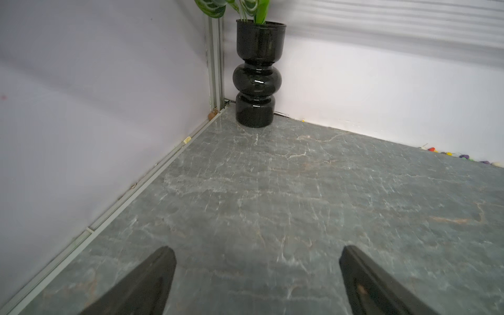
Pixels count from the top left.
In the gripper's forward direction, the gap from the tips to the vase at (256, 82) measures 30 centimeters.
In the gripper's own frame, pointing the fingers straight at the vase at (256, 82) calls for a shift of 1 centimeter right and 5 centimeters up.
